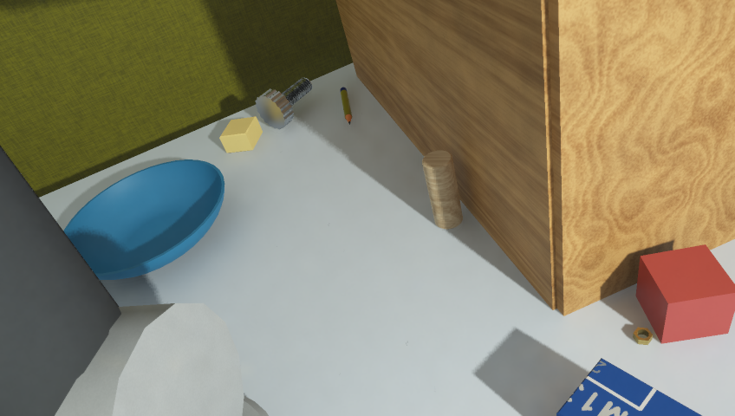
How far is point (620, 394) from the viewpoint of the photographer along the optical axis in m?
0.282

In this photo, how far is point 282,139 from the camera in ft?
2.137

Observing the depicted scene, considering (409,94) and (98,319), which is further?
(409,94)

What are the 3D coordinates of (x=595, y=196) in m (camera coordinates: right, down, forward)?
(0.132, -0.007, 0.312)

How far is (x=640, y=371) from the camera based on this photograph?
32.8cm

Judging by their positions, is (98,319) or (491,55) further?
(491,55)

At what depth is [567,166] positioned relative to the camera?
0.955ft

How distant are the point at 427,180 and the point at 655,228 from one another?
167 millimetres

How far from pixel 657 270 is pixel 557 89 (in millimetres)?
147

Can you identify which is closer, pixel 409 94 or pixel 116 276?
pixel 116 276

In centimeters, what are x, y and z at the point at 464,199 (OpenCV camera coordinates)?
(8.6, -0.7, 47.7)

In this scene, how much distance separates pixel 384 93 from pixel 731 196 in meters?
0.363

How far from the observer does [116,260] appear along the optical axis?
0.538 m

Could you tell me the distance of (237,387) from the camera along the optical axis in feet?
0.920

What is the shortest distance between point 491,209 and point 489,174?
36mm

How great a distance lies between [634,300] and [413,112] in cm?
26.3

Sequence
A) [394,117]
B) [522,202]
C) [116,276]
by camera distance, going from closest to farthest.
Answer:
[522,202] < [116,276] < [394,117]

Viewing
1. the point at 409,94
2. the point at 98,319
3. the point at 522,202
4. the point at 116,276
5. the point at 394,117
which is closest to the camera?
the point at 98,319

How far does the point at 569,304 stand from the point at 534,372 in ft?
0.176

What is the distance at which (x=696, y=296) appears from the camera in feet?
1.024

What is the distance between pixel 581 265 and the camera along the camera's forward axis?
0.344 meters

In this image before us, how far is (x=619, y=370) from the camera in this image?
292mm

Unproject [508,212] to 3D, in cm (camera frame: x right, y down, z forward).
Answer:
(10.1, 0.3, 38.4)
